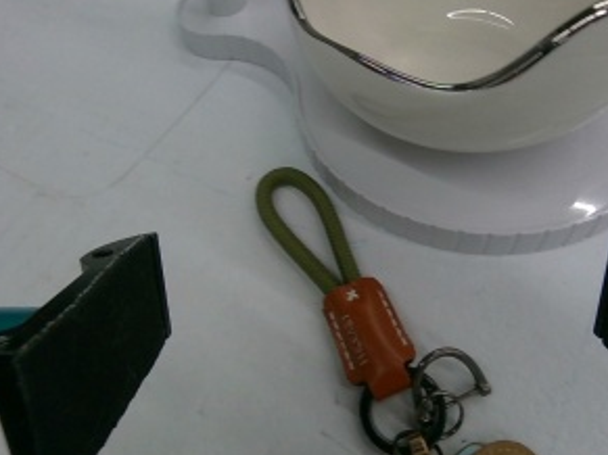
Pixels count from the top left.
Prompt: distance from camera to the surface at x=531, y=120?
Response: 131 mm

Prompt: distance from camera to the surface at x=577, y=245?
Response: 166 mm

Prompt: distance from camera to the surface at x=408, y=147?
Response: 185 mm

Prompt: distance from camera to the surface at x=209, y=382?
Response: 164 mm

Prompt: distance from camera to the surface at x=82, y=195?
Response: 218 mm

